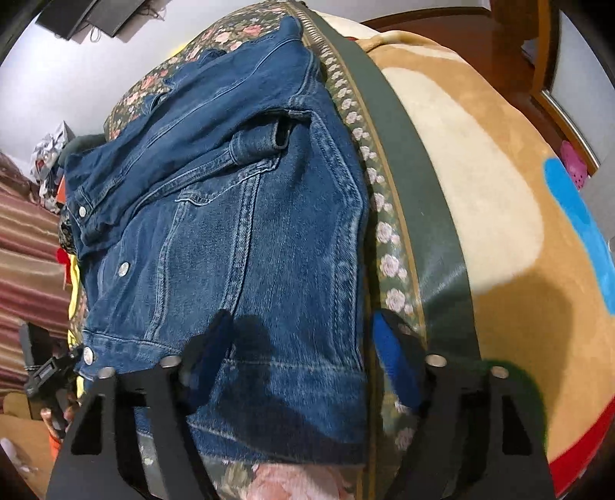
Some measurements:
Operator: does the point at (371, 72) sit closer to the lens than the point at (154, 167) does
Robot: Yes.
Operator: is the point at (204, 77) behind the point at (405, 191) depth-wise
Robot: Yes.
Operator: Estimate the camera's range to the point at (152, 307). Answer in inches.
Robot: 5.9
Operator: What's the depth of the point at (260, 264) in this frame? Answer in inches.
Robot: 5.3
